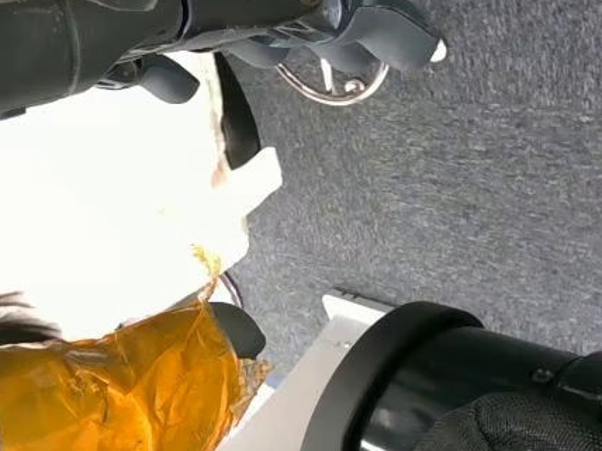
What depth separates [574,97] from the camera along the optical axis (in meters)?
0.943

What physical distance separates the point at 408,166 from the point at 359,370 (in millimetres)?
1069

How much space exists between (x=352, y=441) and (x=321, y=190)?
1.285 metres

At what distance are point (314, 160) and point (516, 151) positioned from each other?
50.5 centimetres

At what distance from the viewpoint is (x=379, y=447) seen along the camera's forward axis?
0.651ft

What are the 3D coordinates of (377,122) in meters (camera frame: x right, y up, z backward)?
(0.154, 0.209, -1.240)

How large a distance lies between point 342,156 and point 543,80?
49.7cm

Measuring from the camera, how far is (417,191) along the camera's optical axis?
127.3cm

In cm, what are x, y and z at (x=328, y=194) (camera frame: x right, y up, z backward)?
(6.4, 7.5, -147.0)

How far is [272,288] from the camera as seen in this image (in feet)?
6.232

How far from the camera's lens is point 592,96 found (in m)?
0.922

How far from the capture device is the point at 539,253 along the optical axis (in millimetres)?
1151

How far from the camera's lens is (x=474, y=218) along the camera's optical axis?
1.208 metres

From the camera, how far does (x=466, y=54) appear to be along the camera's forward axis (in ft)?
3.358

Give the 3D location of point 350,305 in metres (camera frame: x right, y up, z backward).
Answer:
(0.131, -0.214, -1.638)

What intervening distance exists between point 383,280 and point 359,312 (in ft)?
0.546

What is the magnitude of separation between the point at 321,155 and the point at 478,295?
46.6cm

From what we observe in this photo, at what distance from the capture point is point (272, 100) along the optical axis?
4.664 ft
